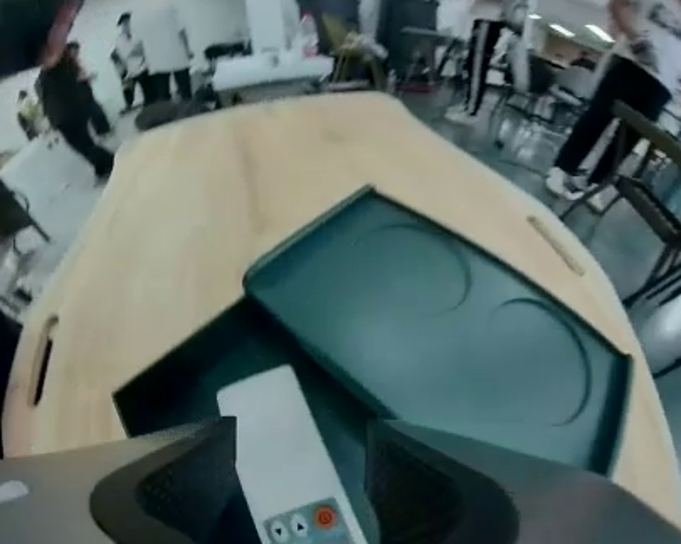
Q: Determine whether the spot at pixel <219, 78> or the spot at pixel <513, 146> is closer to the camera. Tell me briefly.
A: Looks like the spot at pixel <219, 78>.
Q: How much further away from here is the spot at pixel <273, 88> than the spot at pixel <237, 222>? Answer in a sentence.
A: It's 60 cm farther away.
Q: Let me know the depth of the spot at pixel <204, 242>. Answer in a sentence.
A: The depth is 28 cm.
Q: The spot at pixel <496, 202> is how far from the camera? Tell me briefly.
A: Somewhere near 36 cm.
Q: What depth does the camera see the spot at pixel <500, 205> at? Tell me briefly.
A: Somewhere near 36 cm.
